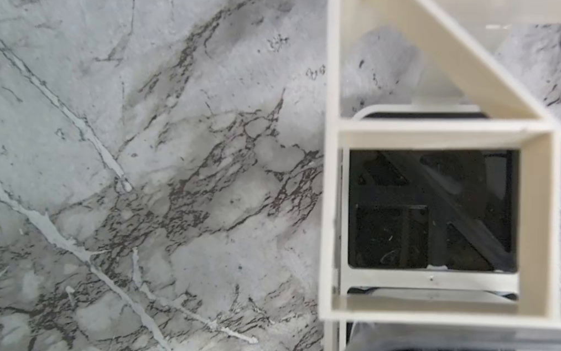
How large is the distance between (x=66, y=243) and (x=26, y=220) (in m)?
0.026

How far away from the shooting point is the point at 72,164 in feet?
0.703

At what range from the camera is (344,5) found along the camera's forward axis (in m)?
0.081

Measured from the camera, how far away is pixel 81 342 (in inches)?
7.78

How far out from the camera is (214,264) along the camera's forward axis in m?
0.188

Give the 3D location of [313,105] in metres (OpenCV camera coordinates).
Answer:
(0.018, -0.031, 0.190)

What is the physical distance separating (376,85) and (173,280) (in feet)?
0.447

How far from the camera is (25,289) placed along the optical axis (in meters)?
0.209

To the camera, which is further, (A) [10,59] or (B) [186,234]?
(A) [10,59]

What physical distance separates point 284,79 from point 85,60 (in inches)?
4.27

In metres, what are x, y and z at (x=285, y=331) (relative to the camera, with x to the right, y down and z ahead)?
(0.003, 0.072, 0.174)

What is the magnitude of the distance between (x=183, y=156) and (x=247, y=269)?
2.52 inches

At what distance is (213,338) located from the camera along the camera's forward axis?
0.597 feet

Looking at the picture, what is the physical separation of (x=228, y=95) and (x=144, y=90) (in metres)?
0.046

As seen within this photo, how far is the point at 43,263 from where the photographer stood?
8.24 inches

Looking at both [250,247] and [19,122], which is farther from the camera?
[19,122]

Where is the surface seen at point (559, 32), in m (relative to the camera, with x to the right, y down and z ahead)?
(0.131, -0.062, 0.168)

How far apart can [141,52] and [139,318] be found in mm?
129

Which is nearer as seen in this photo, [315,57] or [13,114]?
[315,57]

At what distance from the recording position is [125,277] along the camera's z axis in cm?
19.8

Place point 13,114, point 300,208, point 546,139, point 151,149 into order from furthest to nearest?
point 13,114 → point 151,149 → point 300,208 → point 546,139

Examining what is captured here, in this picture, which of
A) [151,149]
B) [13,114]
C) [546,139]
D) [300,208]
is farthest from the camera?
[13,114]

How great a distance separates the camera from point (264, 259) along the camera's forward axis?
183 millimetres
